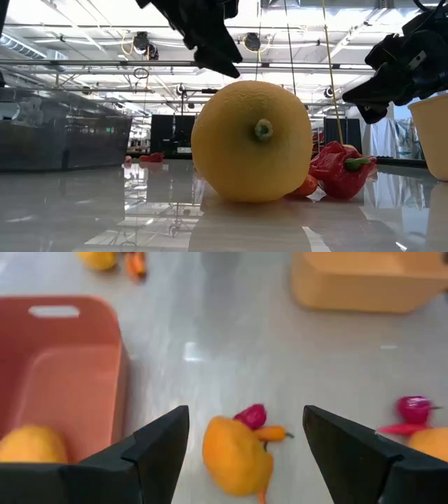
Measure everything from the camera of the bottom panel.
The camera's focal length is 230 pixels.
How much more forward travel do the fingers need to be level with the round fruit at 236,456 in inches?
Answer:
approx. 2.4 in
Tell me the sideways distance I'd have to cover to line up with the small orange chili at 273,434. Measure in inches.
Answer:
right 1.6 in
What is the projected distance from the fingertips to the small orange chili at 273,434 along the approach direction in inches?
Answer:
approx. 4.3 in
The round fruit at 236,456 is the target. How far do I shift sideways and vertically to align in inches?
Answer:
left 0.1 in, down 2.8 in
